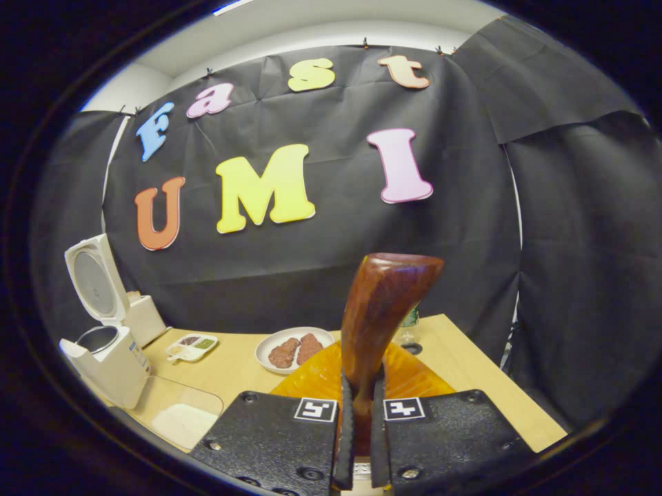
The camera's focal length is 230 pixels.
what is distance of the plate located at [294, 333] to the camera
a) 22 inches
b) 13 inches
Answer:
a) 22 inches
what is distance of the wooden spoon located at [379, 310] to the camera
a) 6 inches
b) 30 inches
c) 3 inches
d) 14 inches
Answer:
c) 3 inches
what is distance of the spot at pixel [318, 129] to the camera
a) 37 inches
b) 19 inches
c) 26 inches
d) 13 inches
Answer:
c) 26 inches
